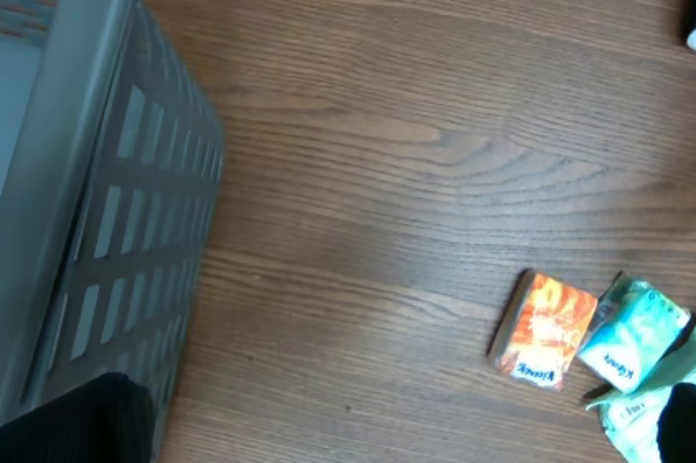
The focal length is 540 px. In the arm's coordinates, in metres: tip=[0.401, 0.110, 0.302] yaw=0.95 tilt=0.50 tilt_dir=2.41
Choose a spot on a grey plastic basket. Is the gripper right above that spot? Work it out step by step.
Grey plastic basket: pixel (47, 127)
Going straight down, the gripper lands at: (372, 279)
Error right in the picture: about -0.074 m
Error up in the picture: about 0.054 m
Picture right, in the arm's axes = (cos(yaw), sin(yaw)) = (cos(0.95), sin(0.95)) = (0.582, 0.813)
Picture up, in the arm's axes = (-sin(yaw), cos(yaw)) = (-0.813, 0.582)
Move = error right * picture right + error up * picture up = -0.074 * (0.582, 0.813) + 0.054 * (-0.813, 0.582) = (-0.087, -0.029) m
Target = tip + move = (0.401, 0.110) + (-0.087, -0.029) = (0.314, 0.081) m
Length of the move = sqrt((-0.087)^2 + (-0.029)^2) = 0.092 m
Lined up (within 0.02 m)? 0.092 >= 0.02, so no
